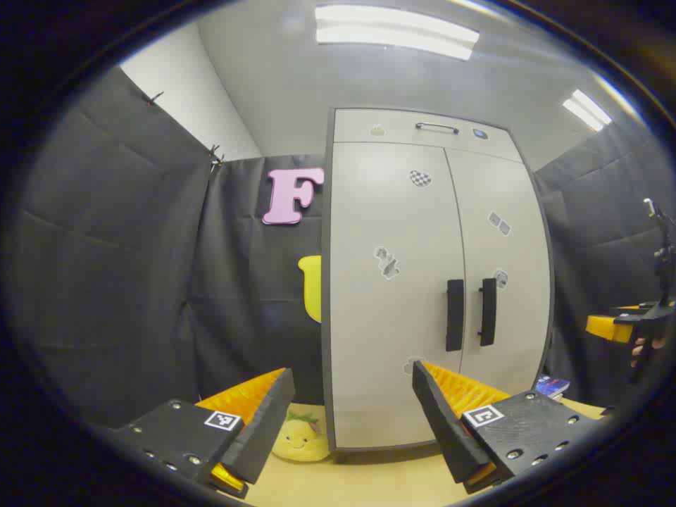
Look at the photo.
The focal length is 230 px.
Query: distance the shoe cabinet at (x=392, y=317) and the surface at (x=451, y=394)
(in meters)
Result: 0.321 m
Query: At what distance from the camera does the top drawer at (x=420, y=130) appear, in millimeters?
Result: 489 mm
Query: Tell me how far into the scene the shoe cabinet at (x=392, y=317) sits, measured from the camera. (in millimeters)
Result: 401 mm
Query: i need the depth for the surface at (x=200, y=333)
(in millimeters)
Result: 849 mm
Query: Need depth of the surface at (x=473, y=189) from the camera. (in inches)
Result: 17.4 in
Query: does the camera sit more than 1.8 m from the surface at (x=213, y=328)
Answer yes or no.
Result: No
